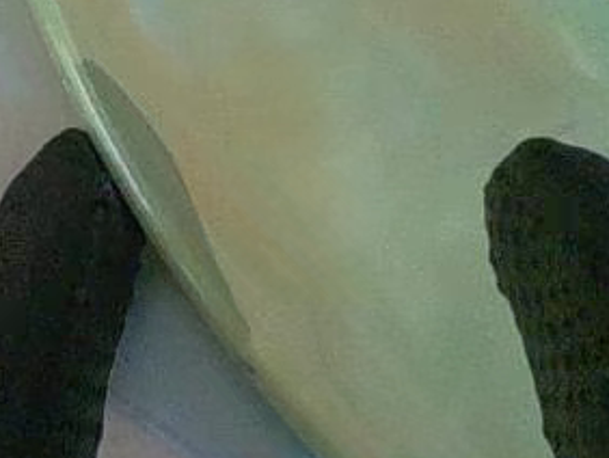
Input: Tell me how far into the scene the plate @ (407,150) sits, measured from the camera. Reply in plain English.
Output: From where the picture was taken, the plate @ (407,150) is about 17 cm away.
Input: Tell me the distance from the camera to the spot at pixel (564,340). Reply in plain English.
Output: The spot at pixel (564,340) has a depth from the camera of 9 cm.
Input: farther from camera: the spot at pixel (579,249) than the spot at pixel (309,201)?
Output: nope
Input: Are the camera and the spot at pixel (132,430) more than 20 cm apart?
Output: nope
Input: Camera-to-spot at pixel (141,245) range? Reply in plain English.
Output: The spot at pixel (141,245) is at a depth of 10 cm.
